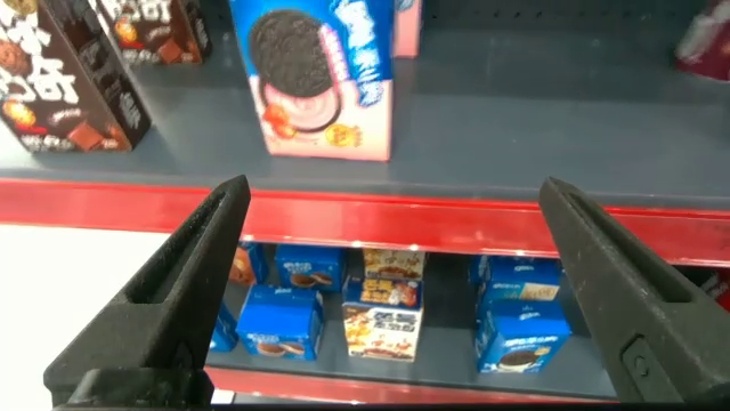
Question: How wide does the dark blue cracker box @ (x=282, y=317) measure in centimetres? A rough figure will do.
Answer: 12 cm

Question: Depth reading at the blue cookie box @ (x=305, y=260) in centimetres? A rough figure will do.
Answer: 62 cm

Question: How far is the dark blue cracker box @ (x=282, y=317) from me, looking through this camera in centimetres? A rough figure will do.
Answer: 55 cm

